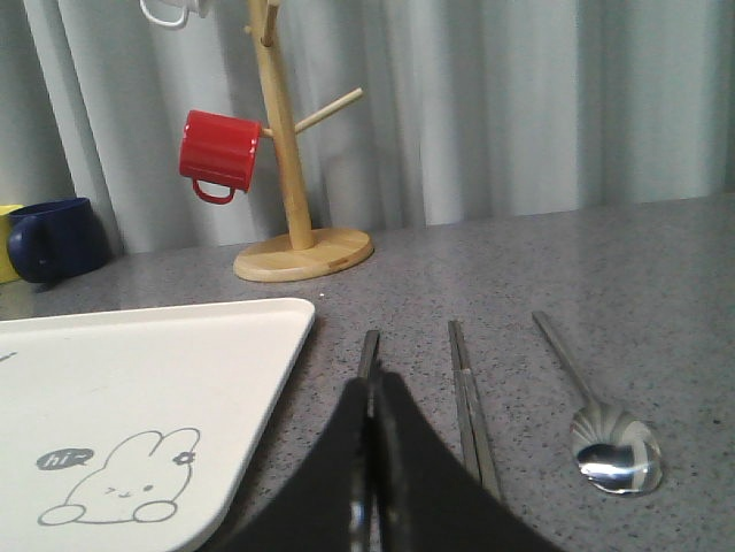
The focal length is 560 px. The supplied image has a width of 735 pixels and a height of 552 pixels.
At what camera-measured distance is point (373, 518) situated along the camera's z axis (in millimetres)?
89

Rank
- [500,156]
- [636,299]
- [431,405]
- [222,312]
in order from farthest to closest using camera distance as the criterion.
[500,156] → [222,312] → [636,299] → [431,405]

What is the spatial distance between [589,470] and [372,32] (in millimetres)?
515

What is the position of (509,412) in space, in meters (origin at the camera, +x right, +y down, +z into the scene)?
(0.077, 0.079, 0.301)

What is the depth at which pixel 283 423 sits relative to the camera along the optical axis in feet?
1.042

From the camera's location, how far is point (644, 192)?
2.133 feet

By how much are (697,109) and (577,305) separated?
338 mm

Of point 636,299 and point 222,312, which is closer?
point 636,299

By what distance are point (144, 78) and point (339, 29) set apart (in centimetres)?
24.0

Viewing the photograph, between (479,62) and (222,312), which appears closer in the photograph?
(222,312)

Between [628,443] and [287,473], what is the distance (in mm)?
162

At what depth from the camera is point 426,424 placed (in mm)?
92

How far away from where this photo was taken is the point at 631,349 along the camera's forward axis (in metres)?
0.346

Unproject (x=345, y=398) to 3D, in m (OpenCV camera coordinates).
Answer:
(-0.003, 0.024, 0.101)

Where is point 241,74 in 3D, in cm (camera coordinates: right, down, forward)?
(-13.7, -21.1, 63.7)

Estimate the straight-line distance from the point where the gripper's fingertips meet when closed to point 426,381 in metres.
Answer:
0.230

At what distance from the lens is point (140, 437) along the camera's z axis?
32.2cm

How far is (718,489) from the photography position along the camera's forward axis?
0.765 feet

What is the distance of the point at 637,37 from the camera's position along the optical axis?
0.599 metres

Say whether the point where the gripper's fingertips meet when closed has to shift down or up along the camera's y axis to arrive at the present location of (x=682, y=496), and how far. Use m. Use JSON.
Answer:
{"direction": "down", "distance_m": 0.063}

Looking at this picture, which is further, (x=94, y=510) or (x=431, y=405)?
(x=431, y=405)

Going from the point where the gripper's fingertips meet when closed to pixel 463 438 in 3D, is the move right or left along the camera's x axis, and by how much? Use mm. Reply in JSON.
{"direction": "right", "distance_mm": 47}

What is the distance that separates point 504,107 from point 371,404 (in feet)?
1.945

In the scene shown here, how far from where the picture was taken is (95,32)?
640 mm

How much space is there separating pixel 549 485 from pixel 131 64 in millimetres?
629

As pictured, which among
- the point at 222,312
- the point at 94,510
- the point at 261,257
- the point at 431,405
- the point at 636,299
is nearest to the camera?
the point at 94,510

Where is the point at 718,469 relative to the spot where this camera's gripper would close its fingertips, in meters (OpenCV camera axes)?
(0.149, 0.056, 0.127)
